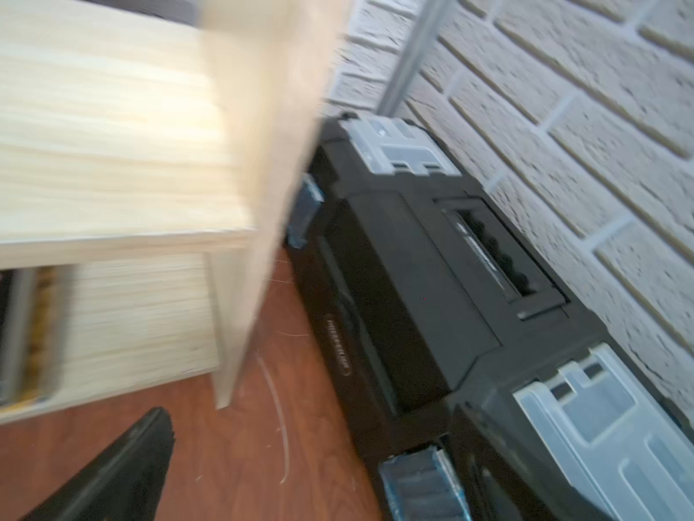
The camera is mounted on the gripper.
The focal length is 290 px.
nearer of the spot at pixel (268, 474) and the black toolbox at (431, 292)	the black toolbox at (431, 292)
